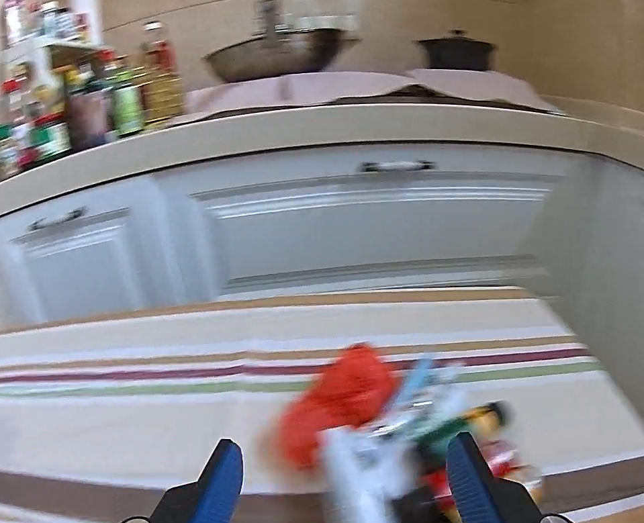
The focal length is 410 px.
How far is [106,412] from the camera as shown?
0.903ft

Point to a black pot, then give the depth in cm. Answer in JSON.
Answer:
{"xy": [455, 49], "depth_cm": 81.7}

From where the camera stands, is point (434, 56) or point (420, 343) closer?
point (420, 343)

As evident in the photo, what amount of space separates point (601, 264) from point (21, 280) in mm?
1150

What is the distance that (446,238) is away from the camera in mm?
717

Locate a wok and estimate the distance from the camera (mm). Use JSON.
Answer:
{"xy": [278, 54], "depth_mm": 746}

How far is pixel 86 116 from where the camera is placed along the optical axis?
658 millimetres

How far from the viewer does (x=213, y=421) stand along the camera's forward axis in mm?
261

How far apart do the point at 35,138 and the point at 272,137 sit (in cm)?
46.5

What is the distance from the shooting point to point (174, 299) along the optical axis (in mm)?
721

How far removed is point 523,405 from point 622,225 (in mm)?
576

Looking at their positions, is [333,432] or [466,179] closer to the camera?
[333,432]

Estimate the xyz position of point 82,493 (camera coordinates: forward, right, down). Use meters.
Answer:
(0.201, -0.159, 0.139)

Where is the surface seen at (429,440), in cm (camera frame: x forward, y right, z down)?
(20.0, 5.8, 9.4)

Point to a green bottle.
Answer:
[445, 430]

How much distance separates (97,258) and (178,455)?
21.71 inches

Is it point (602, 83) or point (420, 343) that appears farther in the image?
point (602, 83)

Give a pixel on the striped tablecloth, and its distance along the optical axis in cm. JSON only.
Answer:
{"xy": [70, 430], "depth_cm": 25.7}

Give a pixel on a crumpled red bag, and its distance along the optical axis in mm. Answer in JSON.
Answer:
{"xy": [351, 389], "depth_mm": 229}

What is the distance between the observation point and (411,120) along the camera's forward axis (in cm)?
61.6

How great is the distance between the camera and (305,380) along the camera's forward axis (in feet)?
0.976

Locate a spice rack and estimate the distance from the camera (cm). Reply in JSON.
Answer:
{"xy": [50, 94], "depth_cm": 69.7}

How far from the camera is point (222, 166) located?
0.639 metres
